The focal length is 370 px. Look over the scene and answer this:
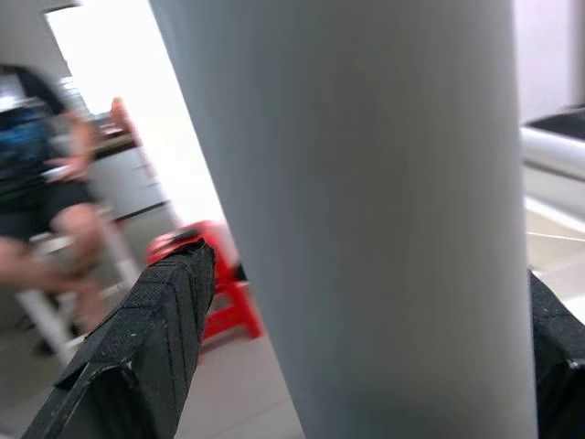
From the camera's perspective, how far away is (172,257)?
0.287ft

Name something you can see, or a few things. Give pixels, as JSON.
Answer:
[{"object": "seated person", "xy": [46, 165]}, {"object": "red stool", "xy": [239, 312]}]

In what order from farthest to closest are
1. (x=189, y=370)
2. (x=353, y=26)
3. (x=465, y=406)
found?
1. (x=189, y=370)
2. (x=465, y=406)
3. (x=353, y=26)

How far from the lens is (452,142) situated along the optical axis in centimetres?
4.2

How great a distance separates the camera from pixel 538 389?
62 mm

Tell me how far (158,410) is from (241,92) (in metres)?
0.057

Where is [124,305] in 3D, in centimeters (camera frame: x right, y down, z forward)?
(-3.3, 1.7, 7.1)

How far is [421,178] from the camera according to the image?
0.140 feet

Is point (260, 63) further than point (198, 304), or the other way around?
point (198, 304)

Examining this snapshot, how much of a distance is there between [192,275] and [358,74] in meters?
0.064

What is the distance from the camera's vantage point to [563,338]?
0.200ft

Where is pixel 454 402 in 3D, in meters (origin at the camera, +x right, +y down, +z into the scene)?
(0.025, 0.029, 0.057)

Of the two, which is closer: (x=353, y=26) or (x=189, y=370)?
(x=353, y=26)

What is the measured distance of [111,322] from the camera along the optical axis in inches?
2.65

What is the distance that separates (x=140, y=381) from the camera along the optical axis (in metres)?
0.062

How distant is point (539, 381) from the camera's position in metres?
0.062
